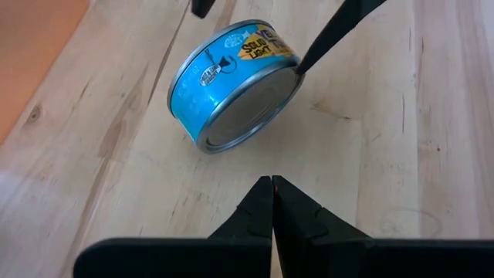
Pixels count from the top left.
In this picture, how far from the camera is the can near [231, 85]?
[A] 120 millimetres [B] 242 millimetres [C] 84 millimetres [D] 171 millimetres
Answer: [A]
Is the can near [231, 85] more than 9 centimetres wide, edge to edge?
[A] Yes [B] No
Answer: [B]
